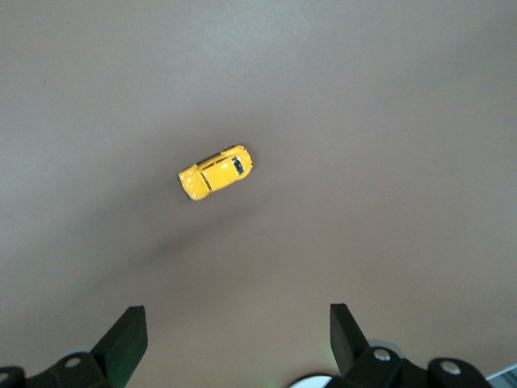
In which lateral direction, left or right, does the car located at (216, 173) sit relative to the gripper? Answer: Left.
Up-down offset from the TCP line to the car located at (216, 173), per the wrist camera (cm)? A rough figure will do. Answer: Up 6 cm.
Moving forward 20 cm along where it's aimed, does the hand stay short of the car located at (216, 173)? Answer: Yes.
